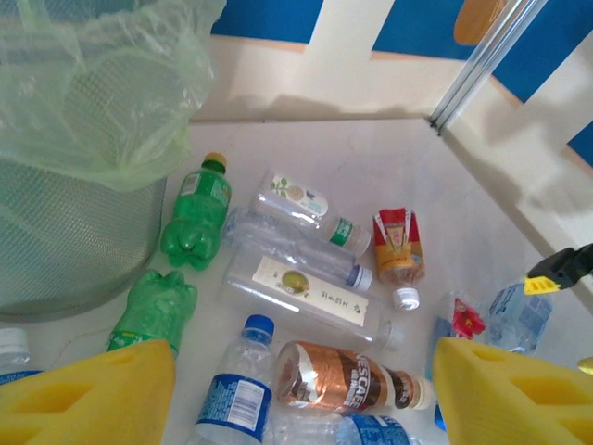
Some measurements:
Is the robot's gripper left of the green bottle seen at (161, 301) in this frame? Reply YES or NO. NO
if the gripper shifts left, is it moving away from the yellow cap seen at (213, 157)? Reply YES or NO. NO
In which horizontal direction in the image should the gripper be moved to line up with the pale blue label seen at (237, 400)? left
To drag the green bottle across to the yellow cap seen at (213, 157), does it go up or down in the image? up
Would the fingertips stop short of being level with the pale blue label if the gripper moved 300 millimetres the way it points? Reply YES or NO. NO
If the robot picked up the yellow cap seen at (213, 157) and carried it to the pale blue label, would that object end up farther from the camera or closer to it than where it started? closer
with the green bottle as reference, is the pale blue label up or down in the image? down
